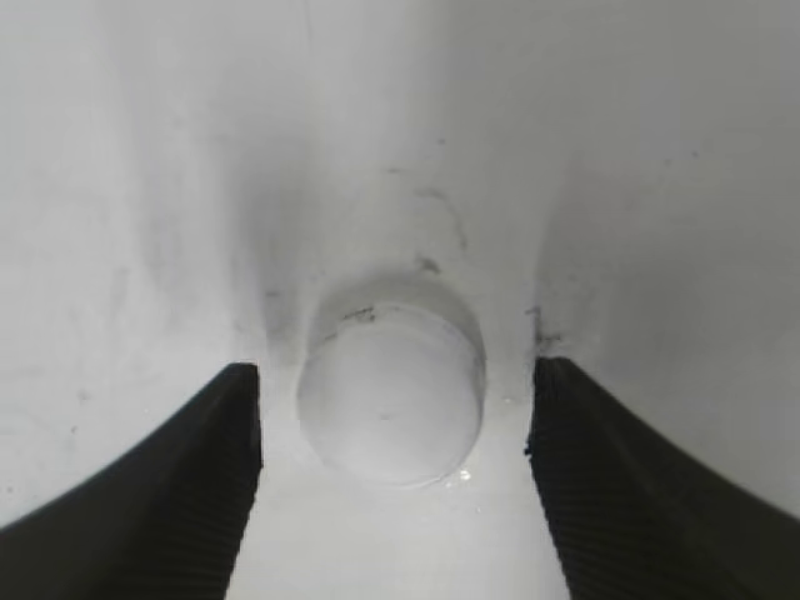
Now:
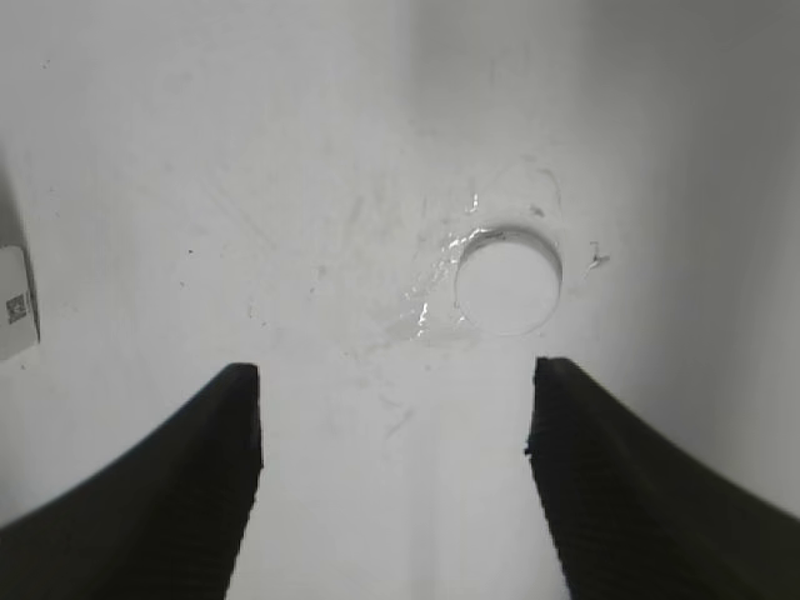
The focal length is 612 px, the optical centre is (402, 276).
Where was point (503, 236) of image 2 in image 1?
[370, 315]
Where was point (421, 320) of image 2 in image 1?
hidden
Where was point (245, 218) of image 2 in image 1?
out of view
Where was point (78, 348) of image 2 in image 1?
out of view
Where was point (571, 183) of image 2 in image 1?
[481, 207]
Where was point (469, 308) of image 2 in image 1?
[331, 443]
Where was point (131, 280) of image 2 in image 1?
out of view
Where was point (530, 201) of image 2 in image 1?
[414, 248]
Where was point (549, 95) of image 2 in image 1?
[418, 44]
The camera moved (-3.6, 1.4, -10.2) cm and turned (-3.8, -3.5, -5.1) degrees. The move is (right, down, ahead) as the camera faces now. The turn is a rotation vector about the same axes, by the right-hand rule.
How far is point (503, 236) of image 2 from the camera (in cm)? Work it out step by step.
In image 1: (370, 315)
Lens distortion: small
Corrected for the turn = (370, 315) rotated by (3.8, 3.5, 5.1) degrees = (406, 273)
Shift in x = 406 - 503 = -97 px
Pixels from centre = 406 - 402 = 4 px
Depth = (focal length × move right - pixels from centre × move ahead) / shift = (612 × (-3.6) - 4 × (-10.2)) / (-97) = (-2203.2 - (-40.8)) / (-97) = -2162.4 / (-97) = 22.3 cm
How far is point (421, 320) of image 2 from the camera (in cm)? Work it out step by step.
In image 1: hidden, so can't triangulate
Estimated depth ≈ 24.7 cm
